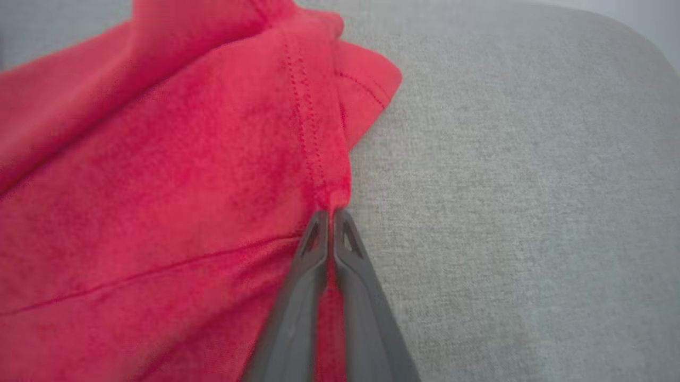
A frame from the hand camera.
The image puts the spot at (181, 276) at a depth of 10.4 centimeters.
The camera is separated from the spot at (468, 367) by 10.1 centimeters.
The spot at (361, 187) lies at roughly 11.9 centimeters from the camera.
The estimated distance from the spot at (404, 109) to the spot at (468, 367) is 12.3 centimeters.
